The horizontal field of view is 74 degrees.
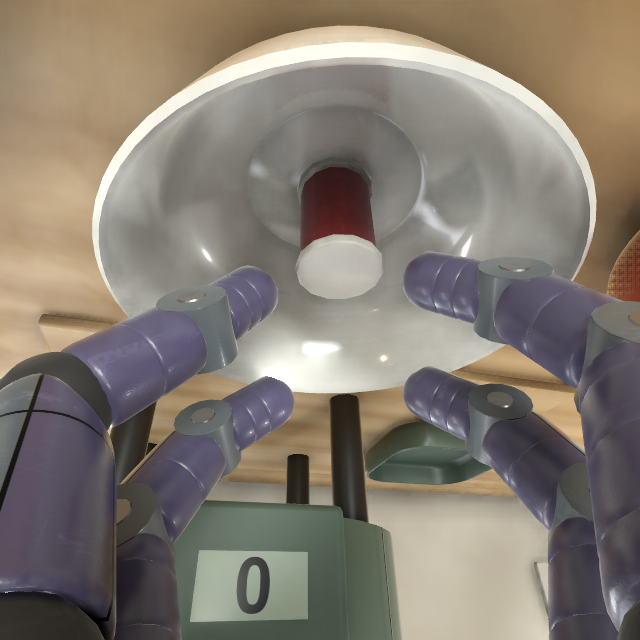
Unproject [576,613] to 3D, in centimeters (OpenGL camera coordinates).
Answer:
(4.8, -5.5, -7.9)

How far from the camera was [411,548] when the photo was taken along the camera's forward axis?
573 millimetres

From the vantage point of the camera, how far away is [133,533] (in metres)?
0.100

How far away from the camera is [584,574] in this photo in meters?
0.083

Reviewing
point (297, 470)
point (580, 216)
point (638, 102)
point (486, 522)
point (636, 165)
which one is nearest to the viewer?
point (580, 216)

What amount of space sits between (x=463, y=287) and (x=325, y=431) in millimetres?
292

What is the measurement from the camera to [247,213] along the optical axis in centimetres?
17.7

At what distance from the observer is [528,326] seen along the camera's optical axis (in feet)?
0.329

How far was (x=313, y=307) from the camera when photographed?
20.9 centimetres

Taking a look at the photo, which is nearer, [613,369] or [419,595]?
[613,369]

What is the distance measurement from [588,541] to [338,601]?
0.141m

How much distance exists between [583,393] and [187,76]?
0.146 m

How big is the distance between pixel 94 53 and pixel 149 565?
148 millimetres

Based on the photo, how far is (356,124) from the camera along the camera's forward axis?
14.8 cm

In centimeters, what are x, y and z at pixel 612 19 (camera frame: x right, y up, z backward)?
(8.9, 9.2, -12.9)

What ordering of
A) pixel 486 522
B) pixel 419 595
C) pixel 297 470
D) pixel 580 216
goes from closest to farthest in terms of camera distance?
pixel 580 216, pixel 297 470, pixel 419 595, pixel 486 522

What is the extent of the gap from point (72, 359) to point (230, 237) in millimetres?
102

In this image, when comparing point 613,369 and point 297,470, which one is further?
point 297,470

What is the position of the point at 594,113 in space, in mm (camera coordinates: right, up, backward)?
(99, 75, -154)

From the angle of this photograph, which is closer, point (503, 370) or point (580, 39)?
point (580, 39)

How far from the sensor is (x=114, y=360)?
0.304 ft

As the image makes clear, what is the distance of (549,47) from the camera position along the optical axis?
5.33 inches
